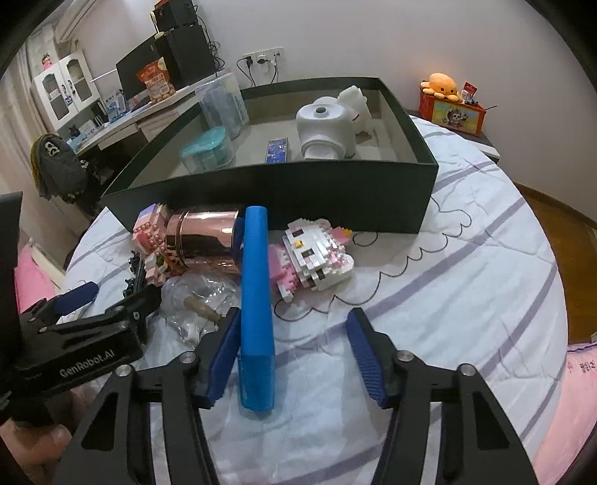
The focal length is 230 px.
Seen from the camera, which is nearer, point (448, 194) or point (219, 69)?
point (448, 194)

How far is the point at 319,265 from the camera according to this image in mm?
115

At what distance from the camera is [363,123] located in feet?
0.681

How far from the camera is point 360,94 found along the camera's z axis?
0.187 metres

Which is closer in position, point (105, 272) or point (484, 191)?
point (484, 191)

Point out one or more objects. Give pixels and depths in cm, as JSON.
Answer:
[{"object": "rose-gold cup", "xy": [205, 239], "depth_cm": 12.4}, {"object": "dark green open box", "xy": [298, 193], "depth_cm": 13.2}, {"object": "white-pink brick cat", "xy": [316, 257], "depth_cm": 11.6}, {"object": "orange plush", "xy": [444, 85], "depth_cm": 64.9}, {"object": "small blue box", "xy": [277, 150], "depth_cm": 20.0}, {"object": "long blue case", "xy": [255, 299], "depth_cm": 10.0}]

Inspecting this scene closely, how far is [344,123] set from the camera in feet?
0.521

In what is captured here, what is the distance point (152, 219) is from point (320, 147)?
0.137 m

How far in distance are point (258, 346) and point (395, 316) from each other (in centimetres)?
7.3

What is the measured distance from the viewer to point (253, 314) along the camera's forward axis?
0.097 m

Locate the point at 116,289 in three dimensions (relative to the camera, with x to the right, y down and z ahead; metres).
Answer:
(-0.157, 0.030, 0.158)

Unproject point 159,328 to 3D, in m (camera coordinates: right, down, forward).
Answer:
(-0.092, 0.050, 0.132)

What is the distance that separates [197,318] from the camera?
4.87 inches

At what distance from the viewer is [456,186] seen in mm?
159

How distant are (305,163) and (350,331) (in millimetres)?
89

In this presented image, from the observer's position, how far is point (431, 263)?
4.97 inches

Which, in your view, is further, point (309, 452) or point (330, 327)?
point (330, 327)

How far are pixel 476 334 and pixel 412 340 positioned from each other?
1.66 inches
